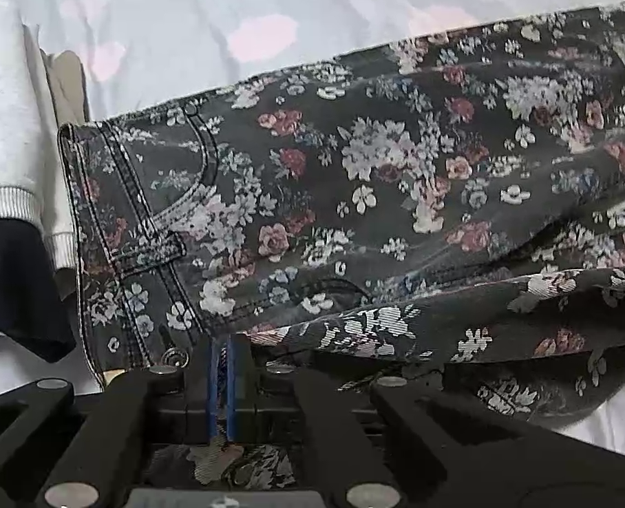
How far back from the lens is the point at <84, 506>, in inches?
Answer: Approximately 2.2 inches.
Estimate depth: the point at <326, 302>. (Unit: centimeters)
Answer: 28.2 centimeters.
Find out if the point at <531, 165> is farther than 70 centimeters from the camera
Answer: no
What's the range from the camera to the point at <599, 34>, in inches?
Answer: 16.1 inches or so.
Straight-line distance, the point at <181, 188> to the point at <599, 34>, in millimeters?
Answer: Roughly 413 millimeters in a straight line.
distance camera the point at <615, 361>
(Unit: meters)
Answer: The camera is 0.245 meters from the point at <615, 361>.
